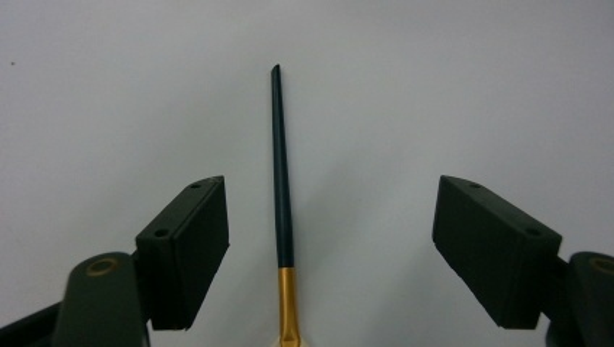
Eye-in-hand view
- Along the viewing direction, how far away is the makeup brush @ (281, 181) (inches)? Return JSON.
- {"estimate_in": 6.0}
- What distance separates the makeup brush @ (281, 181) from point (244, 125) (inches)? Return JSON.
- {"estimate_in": 1.5}
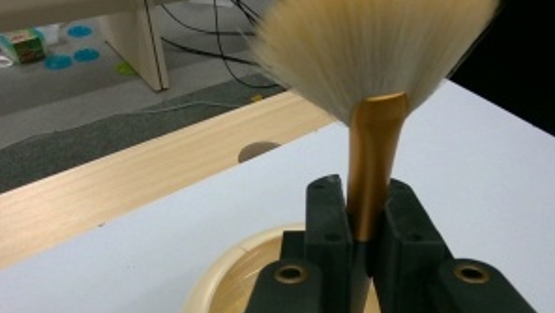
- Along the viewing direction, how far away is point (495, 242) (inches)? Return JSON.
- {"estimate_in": 11.3}
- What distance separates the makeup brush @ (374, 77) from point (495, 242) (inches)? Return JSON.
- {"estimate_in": 10.6}
